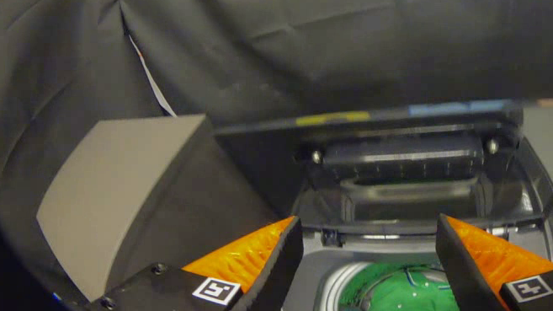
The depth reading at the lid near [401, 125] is 183 mm.
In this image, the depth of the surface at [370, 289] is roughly 359 mm.
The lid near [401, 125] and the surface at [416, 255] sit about 222 mm from each other.
